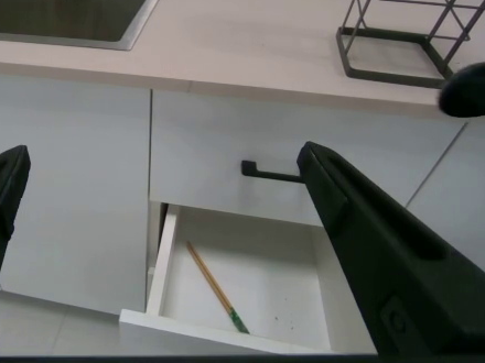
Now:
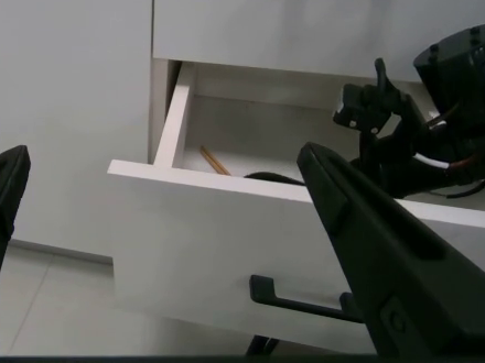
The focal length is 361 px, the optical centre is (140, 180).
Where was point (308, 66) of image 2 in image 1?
[260, 214]
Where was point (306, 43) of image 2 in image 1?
[258, 202]
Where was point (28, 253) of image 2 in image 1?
[46, 305]
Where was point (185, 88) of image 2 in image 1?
[174, 215]
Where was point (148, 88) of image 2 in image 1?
[146, 217]
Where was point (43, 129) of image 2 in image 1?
[66, 233]
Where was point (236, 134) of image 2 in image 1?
[215, 228]
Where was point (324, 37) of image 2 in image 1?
[270, 200]
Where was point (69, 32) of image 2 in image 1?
[89, 182]
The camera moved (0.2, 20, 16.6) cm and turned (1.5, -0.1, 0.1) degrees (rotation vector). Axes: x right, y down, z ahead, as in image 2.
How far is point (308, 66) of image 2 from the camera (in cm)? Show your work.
In image 1: (260, 214)
Lens distortion: small
Without the rotation = (260, 214) rotated by (-1.5, 0.1, -0.1) degrees = (261, 223)
Shift in y = 223 - 66 = 157 px
Pixels from centre = 223 - 180 = 43 px
Depth = (focal length * move down - pixels from centre * move ahead) / shift = (361 * 20 - 43 * 16.6) / 157 = (7220 - 713.8) / 157 = 6506.2 / 157 = 41.4 cm
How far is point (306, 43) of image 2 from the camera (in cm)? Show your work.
In image 1: (258, 202)
Lens distortion: small
Without the rotation = (258, 202) rotated by (-1.5, 0.1, -0.1) degrees = (259, 211)
Shift in y = 211 - 43 = 168 px
Pixels from centre = 211 - 180 = 31 px
Depth = (focal length * move down - pixels from centre * move ahead) / shift = (361 * 20 - 31 * 16.6) / 168 = (7220 - 514.6) / 168 = 6705.4 / 168 = 39.9 cm
